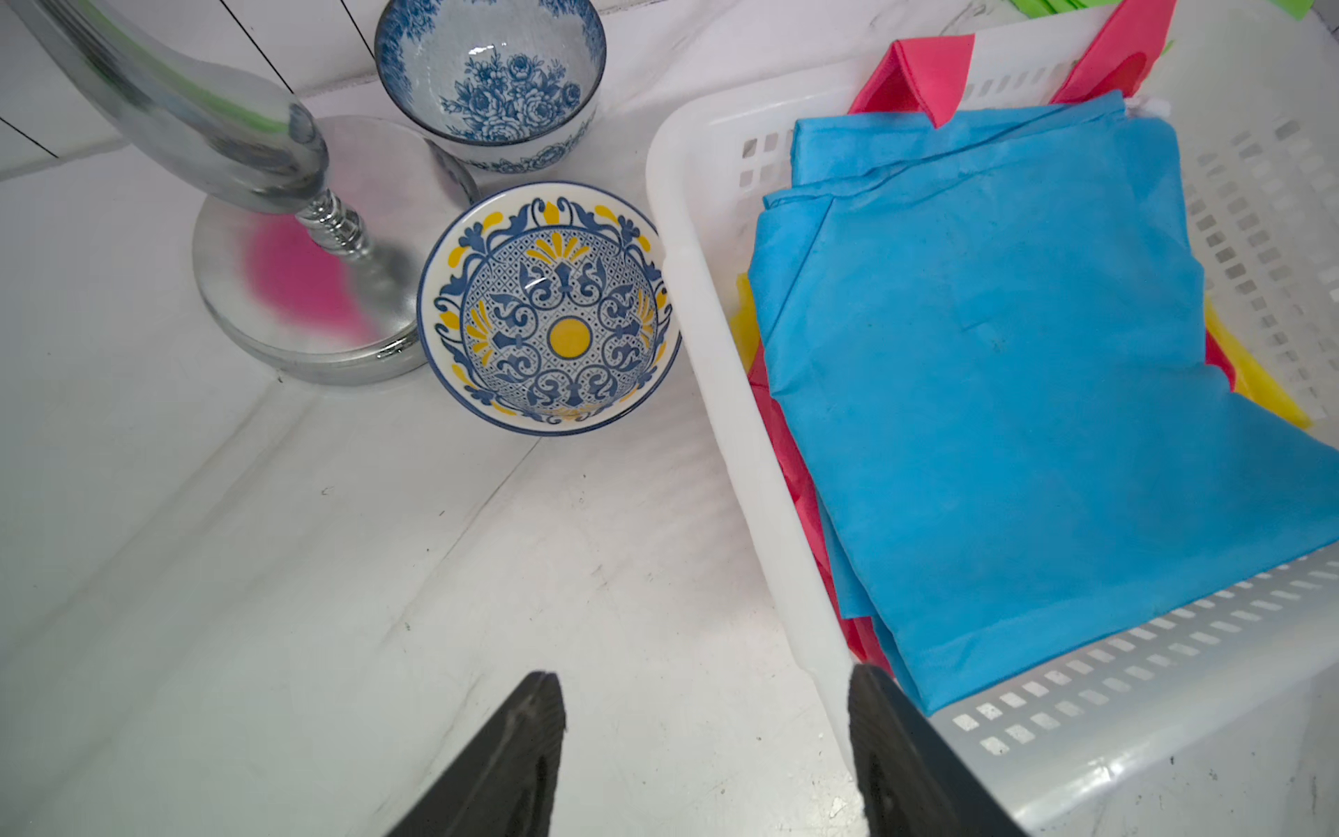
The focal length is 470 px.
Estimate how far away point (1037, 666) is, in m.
0.178
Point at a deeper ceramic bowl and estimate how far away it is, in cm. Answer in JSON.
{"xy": [493, 78], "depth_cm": 28.6}
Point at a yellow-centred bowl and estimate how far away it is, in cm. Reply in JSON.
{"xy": [552, 312], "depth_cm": 26.3}
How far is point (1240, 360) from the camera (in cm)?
24.0
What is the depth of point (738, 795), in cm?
22.8
